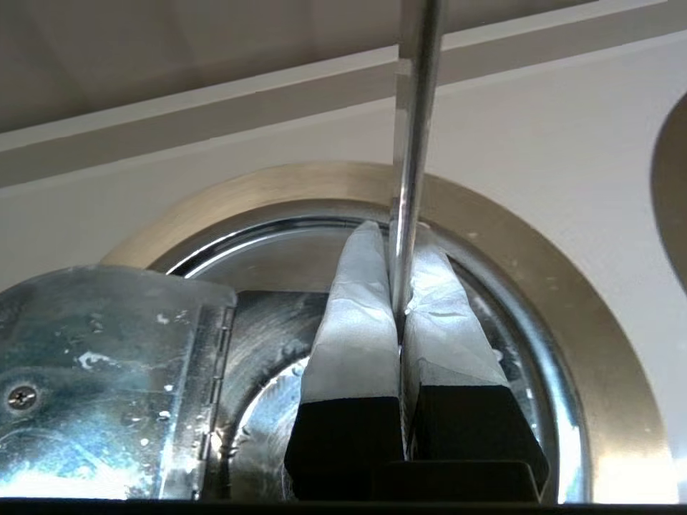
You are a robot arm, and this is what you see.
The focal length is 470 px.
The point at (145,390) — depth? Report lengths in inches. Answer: I'd estimate 6.4 inches.
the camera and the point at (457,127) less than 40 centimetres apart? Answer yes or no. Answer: yes
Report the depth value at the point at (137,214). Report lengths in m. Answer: It's about 0.269 metres away.
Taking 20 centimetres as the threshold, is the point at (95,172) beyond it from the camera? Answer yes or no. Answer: yes
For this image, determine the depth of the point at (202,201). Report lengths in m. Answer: Around 0.259 metres.
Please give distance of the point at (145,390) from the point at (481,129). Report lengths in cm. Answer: Roughly 23.3 centimetres.
